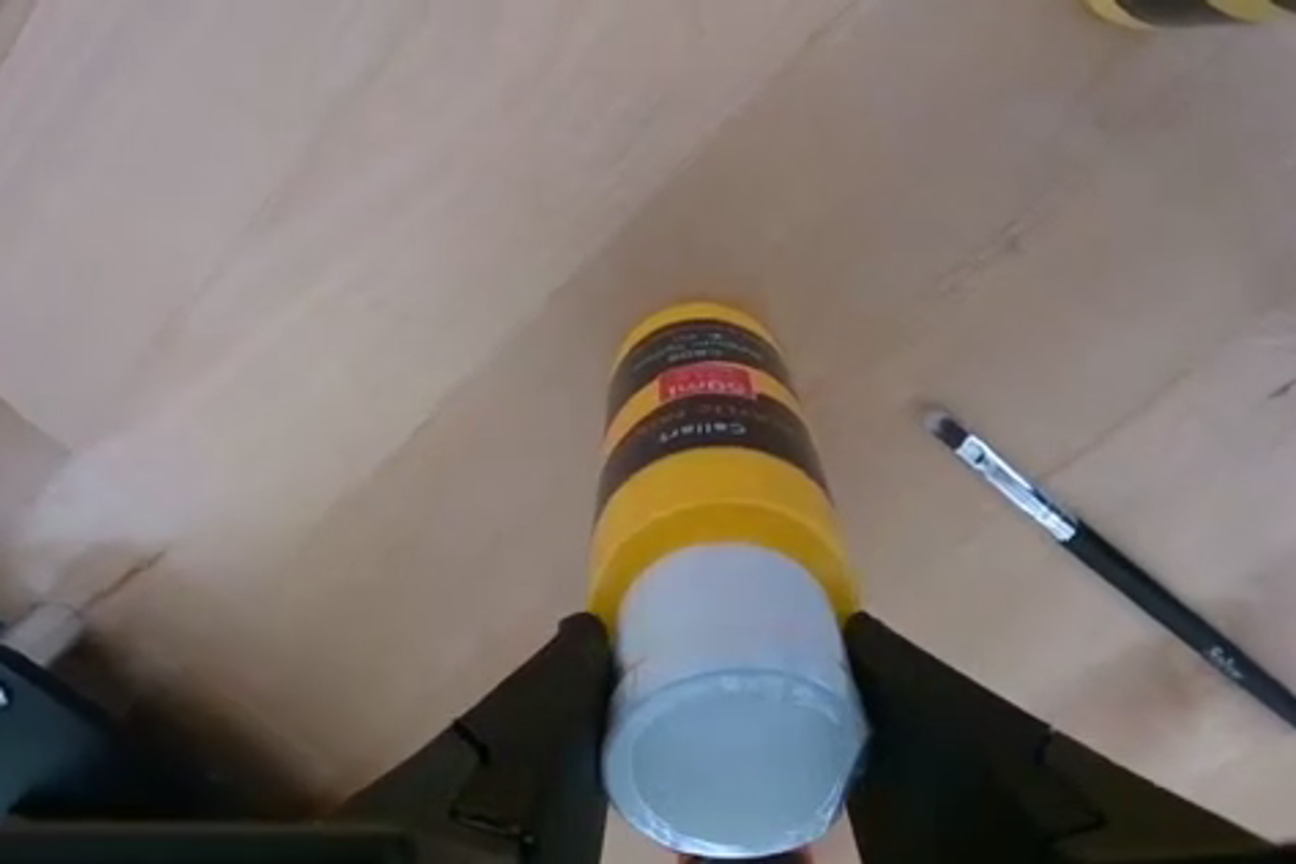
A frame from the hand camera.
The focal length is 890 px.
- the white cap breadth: 2.4 cm
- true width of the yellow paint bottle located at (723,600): 3.1 cm
